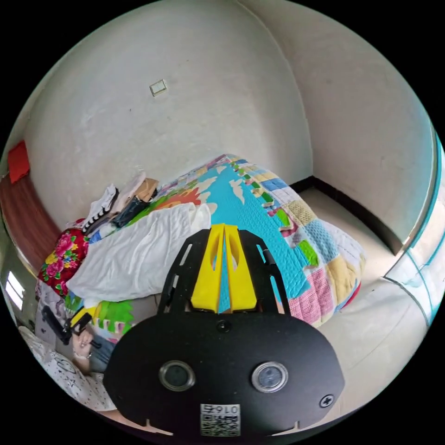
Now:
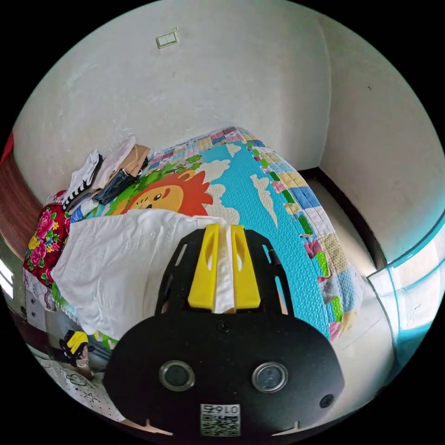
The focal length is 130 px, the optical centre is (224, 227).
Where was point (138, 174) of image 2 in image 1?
[149, 201]
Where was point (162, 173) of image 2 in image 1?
[168, 197]
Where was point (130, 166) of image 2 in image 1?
[142, 193]
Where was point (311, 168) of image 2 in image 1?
[306, 178]
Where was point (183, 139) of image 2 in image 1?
[185, 171]
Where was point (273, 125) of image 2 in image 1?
[258, 147]
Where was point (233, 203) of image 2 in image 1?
[214, 199]
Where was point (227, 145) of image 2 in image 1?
[217, 168]
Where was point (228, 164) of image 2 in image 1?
[215, 179]
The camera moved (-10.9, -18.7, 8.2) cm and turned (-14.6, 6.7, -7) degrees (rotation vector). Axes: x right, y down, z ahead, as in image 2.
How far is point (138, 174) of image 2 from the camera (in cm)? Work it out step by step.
In image 1: (149, 201)
Lens distortion: too large to triangulate
Depth by eye ≈ 80.6 cm
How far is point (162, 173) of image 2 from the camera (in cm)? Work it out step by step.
In image 1: (168, 197)
Lens distortion: too large to triangulate
Depth by eye ≈ 70.3 cm
